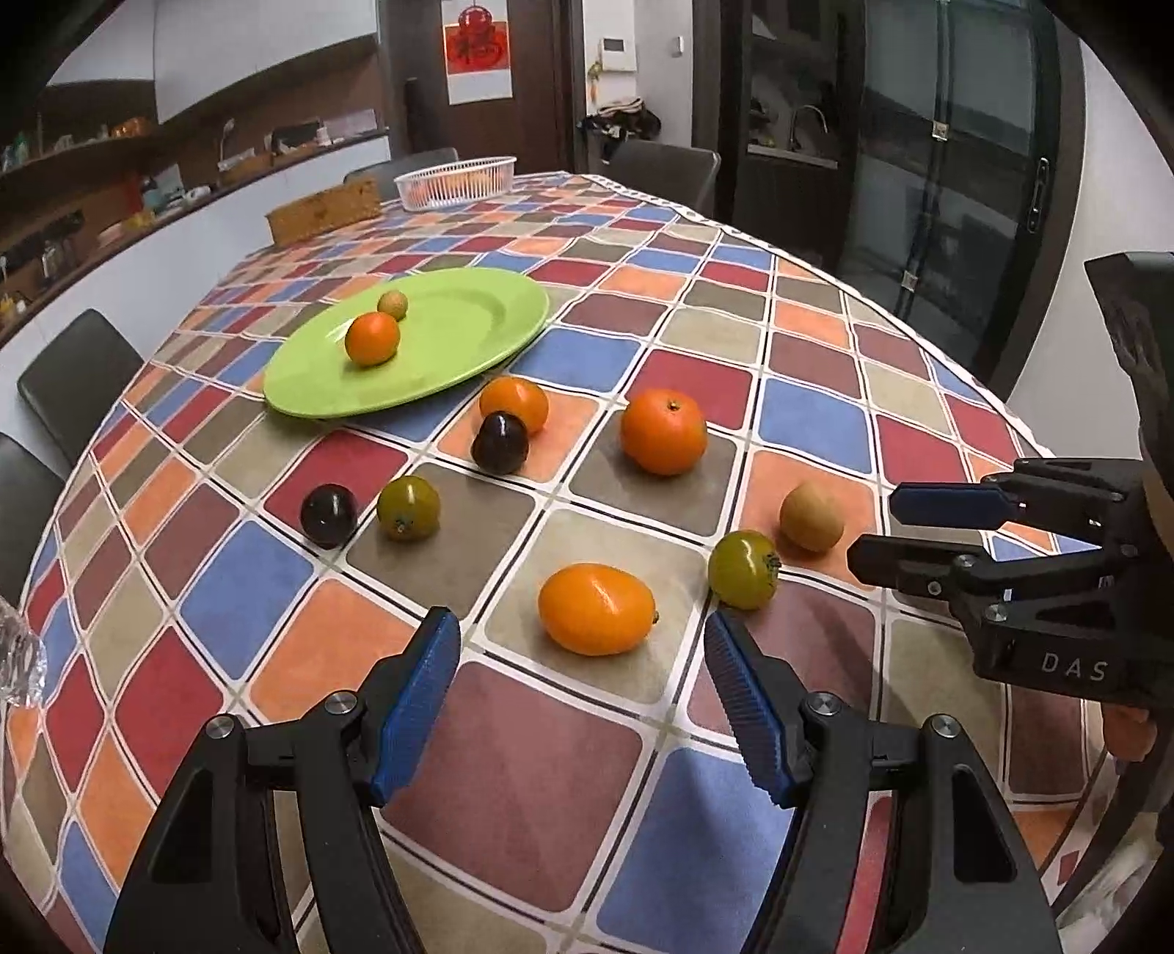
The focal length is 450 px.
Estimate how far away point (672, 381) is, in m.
0.258
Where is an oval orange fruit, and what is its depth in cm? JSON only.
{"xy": [593, 607], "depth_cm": 13.5}
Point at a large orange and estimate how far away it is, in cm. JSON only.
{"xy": [662, 425], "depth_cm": 18.8}
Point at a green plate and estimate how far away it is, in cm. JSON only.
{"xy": [467, 319], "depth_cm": 31.5}
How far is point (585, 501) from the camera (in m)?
0.197
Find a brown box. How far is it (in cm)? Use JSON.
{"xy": [336, 207], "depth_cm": 70.2}
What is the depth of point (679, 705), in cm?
13.6
